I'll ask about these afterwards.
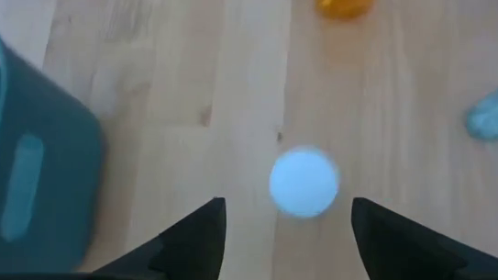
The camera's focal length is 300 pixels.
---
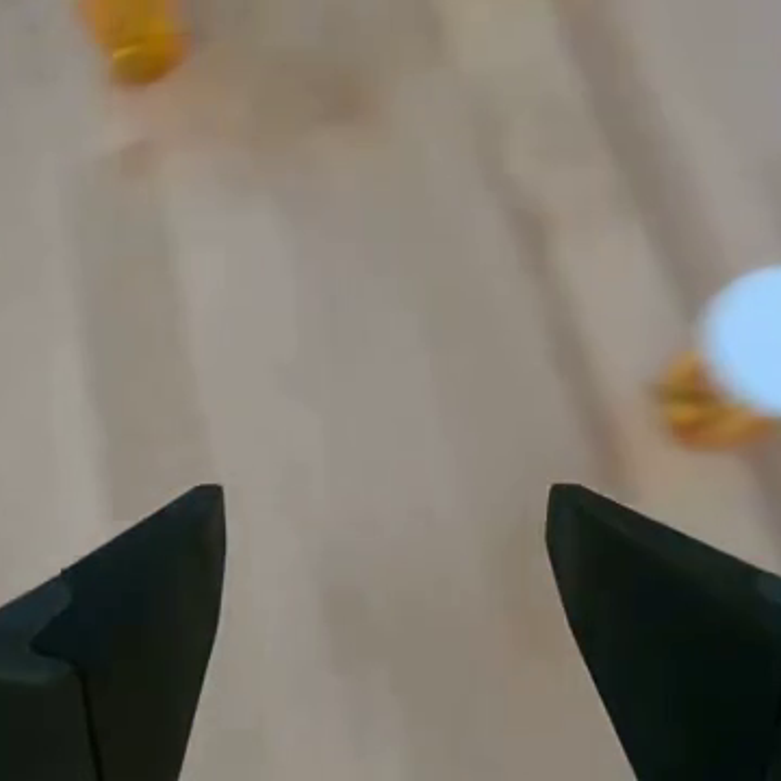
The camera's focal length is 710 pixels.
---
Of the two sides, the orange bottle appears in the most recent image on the left.
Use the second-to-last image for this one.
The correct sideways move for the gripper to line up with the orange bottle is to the right.
